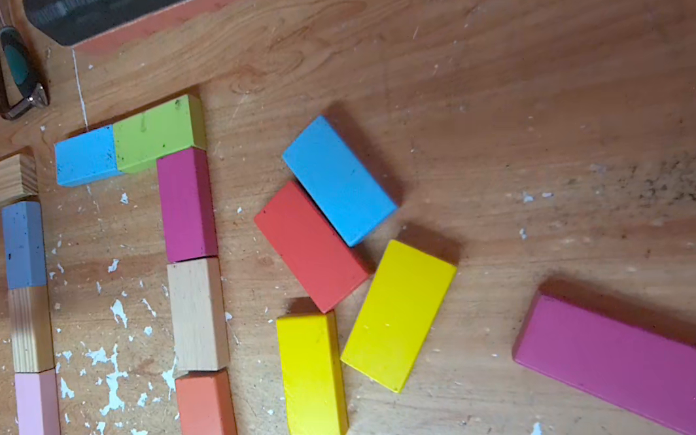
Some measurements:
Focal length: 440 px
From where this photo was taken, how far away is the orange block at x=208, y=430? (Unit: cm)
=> 23.7 cm
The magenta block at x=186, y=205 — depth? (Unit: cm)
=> 24.5 cm
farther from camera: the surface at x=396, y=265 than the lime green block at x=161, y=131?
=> no
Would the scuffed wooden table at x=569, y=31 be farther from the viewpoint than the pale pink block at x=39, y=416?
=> no
